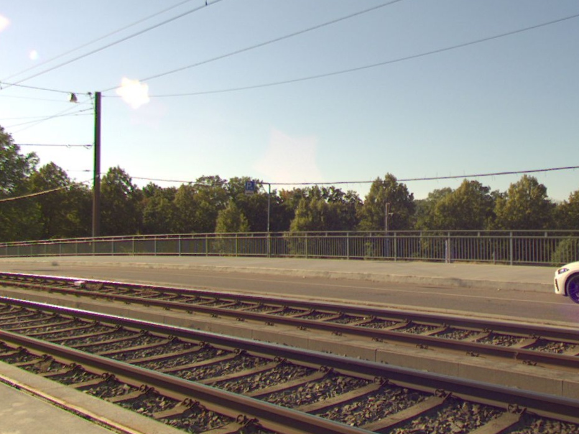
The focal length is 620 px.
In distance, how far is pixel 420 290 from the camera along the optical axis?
16.2 meters

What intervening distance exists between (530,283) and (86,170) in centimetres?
3583

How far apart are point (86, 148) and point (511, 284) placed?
118 ft

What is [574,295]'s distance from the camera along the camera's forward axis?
1293 cm

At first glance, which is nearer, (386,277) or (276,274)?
(386,277)

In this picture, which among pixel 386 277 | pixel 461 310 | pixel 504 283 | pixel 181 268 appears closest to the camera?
pixel 461 310

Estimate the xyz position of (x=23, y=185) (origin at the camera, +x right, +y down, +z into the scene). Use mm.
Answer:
(-28883, -3392, 71943)

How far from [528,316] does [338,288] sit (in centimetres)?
671

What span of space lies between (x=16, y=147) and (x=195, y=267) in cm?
5532

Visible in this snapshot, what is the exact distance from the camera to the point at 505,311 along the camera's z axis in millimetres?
11325

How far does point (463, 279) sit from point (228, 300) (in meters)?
8.00

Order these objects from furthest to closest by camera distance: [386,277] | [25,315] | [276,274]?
[276,274], [386,277], [25,315]

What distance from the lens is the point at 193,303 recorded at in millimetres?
12349

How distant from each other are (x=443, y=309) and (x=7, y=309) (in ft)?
25.9

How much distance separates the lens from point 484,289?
1659cm

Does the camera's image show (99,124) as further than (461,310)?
Yes

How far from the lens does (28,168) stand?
7431 cm

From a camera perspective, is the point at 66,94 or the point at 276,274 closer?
the point at 276,274

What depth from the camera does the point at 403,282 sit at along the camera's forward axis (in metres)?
18.9

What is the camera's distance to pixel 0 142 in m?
71.6

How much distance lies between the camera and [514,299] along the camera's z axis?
1357cm

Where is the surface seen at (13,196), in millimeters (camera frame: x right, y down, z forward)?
(-28099, -2137, 67638)

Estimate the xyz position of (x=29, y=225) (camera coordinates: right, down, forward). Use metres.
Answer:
(-27.38, 0.83, 69.87)
